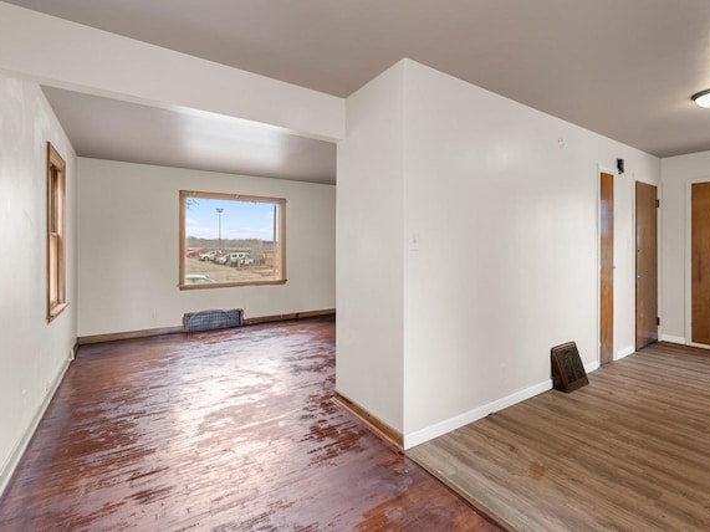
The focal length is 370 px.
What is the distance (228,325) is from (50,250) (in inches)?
122

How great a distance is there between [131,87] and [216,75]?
20.8 inches

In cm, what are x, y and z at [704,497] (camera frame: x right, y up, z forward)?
(186, -123, 192)

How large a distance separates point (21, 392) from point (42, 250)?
1.20 m

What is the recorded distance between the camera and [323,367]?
13.9ft

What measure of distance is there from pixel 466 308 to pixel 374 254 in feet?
2.66

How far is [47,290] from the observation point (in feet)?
11.0

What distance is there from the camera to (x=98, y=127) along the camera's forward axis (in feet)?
12.9

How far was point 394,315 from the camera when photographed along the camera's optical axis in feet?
8.31

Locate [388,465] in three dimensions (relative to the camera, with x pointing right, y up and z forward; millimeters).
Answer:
(210, -1223, 2290)

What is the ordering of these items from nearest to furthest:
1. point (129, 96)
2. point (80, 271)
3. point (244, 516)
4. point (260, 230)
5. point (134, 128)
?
point (244, 516) < point (129, 96) < point (134, 128) < point (80, 271) < point (260, 230)

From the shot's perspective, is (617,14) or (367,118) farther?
(367,118)

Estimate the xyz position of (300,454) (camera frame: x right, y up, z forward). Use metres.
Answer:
(-0.35, -1.22, 2.45)

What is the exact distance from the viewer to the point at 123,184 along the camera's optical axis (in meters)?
5.61

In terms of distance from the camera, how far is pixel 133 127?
3914mm

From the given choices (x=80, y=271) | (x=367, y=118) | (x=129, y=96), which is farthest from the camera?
(x=80, y=271)

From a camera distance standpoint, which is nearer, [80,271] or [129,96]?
[129,96]

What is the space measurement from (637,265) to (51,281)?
6.49m

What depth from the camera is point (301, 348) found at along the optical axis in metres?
5.02

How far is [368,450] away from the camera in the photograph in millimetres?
2463

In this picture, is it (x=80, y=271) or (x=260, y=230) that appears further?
(x=260, y=230)

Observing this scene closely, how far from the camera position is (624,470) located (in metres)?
2.17

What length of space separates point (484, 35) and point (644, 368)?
12.8 ft
